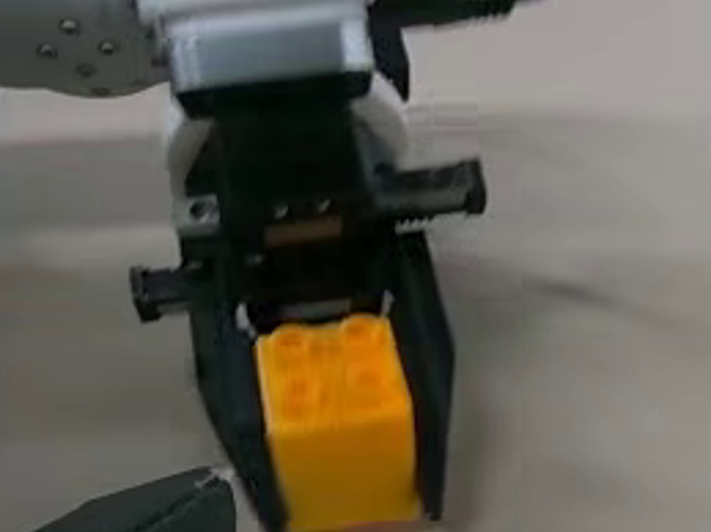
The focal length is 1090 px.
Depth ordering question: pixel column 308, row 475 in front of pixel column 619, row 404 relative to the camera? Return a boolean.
true

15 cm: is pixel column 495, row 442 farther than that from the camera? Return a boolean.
true

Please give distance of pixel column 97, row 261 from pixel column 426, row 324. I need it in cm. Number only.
14.3

